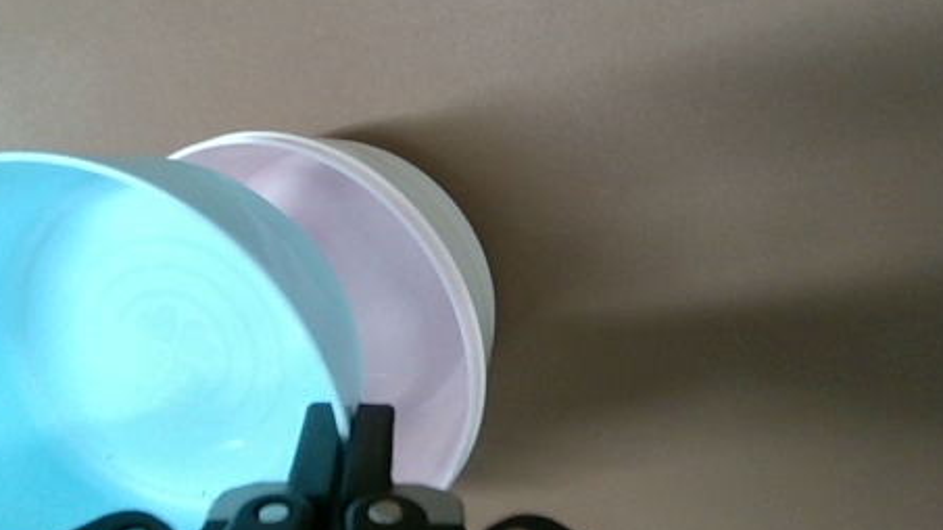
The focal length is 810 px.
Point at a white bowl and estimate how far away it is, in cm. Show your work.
Pixel: (455, 228)
Opposite edges: (283, 133), (483, 419)
Size in pixels = sqrt((483 - 283)^2 + (419 - 133)^2) = 349 px
True size: about 9.7 cm
Distance from the camera = focal length * true size / size in pixels = 810 * 9.7 / 349 = 22.5 cm
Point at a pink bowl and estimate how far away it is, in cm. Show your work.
Pixel: (393, 282)
Opposite edges: (283, 134), (482, 420)
Size in pixels = sqrt((482 - 283)^2 + (420 - 134)^2) = 348 px
True size: about 9.7 cm
Distance from the camera = focal length * true size / size in pixels = 810 * 9.7 / 348 = 22.6 cm
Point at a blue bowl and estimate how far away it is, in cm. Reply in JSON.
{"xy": [71, 353], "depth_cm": 19.0}
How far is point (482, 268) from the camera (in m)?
0.23
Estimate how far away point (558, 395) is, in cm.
23.9
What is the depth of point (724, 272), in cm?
21.3
